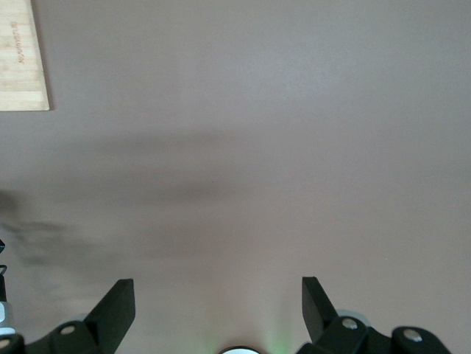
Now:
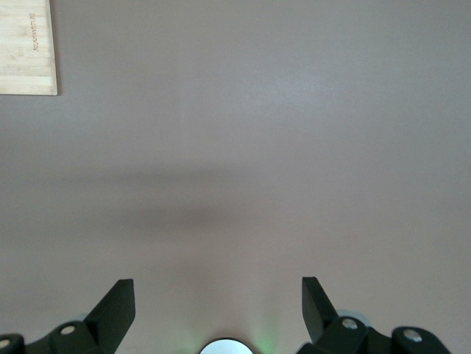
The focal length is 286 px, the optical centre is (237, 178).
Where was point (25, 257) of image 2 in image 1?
[31, 276]
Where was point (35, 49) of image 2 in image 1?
[21, 61]
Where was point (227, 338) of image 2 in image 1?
[240, 347]
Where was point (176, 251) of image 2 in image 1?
[185, 266]
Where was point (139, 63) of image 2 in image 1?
[135, 72]
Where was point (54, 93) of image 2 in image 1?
[46, 108]
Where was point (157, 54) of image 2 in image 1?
[154, 62]
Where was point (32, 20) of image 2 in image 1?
[14, 29]
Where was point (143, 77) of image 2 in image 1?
[141, 88]
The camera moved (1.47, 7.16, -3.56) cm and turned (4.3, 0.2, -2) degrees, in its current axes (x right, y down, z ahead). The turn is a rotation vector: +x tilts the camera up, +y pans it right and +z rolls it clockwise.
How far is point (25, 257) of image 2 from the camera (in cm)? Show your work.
Match in image 1: (31, 276)
Lens distortion: small
With the camera's turn undone = (31, 276) rotated by (-4.3, -0.2, 2) degrees = (20, 293)
Parallax in y = 293 - 257 = 36 px
Pixels from centre = 293 - 178 = 115 px
Depth = (focal length × move down - pixels from centre × move ahead) / parallax = (286 × 7.16 - 115 × (-3.56)) / 36 = (2047.76 - (-409.4)) / 36 = 2457.16 / 36 = 68.3 cm
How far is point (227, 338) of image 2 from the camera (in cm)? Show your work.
Match in image 1: (240, 347)
Lens distortion: small
With the camera's turn undone = (240, 347) rotated by (-4.3, -0.2, 2) degrees = (233, 377)
Parallax in y = 377 - 338 = 39 px
Pixels from centre = 377 - 178 = 199 px
Depth = (focal length × move down - pixels from centre × move ahead) / parallax = (286 × 7.16 - 199 × (-3.56)) / 39 = (2047.76 - (-708.44)) / 39 = 2756.2 / 39 = 70.7 cm
